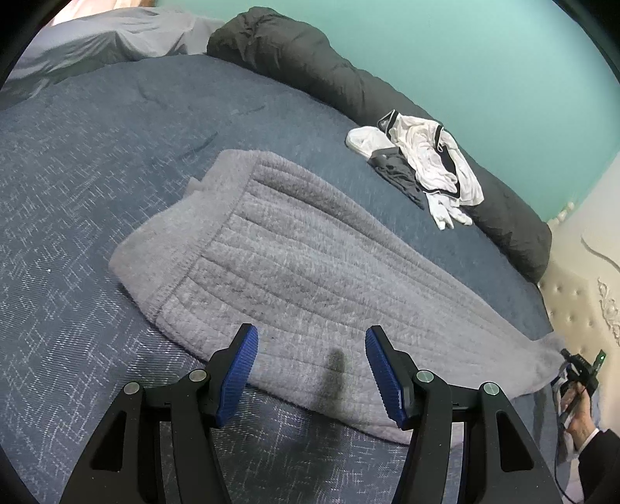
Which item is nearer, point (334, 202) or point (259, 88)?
point (334, 202)

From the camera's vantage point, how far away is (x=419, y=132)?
0.63 metres

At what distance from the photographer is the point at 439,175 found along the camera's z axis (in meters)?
0.66

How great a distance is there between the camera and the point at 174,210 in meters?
0.14

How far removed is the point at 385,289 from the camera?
0.21 meters

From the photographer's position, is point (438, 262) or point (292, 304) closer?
point (292, 304)

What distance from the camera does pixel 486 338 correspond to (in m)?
0.29

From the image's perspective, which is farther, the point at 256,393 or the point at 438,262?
the point at 438,262

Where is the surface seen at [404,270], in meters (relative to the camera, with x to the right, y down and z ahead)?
(0.104, 0.019, 0.249)

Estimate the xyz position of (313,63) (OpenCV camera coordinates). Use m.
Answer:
(0.009, -0.583, 0.568)

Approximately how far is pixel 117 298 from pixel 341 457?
0.618 ft

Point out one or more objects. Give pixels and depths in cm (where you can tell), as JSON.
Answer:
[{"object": "dark grey rolled duvet", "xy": [349, 85], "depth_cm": 60.6}, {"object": "grey ribbed fleece garment", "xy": [294, 268], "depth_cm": 15.7}, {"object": "blue bedspread", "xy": [77, 186]}]

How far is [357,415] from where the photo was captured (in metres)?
0.13

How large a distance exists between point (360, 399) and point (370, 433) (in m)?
0.04

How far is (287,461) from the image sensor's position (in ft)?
0.35

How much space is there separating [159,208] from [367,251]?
19.3 centimetres

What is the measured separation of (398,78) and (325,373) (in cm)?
110.6

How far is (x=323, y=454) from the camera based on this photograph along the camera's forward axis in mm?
120
